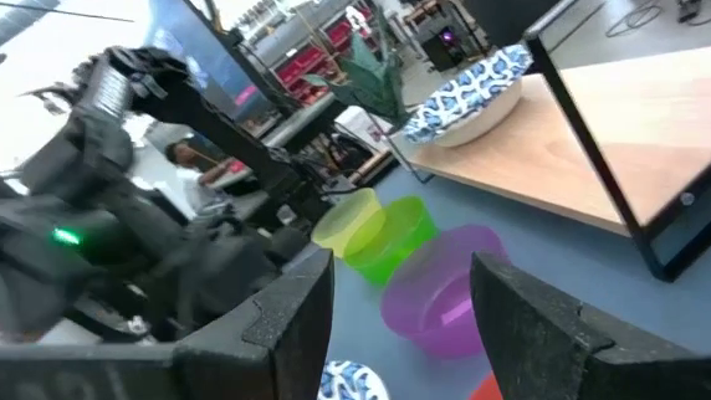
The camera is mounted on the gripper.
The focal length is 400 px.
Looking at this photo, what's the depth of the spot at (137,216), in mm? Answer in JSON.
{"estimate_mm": 302}

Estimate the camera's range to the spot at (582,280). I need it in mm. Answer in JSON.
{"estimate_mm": 284}

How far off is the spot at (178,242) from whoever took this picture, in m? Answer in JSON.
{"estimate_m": 0.309}

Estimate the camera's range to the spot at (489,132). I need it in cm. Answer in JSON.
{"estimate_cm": 47.5}

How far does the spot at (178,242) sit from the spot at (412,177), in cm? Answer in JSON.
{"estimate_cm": 42.0}

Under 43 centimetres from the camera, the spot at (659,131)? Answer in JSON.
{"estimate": true}

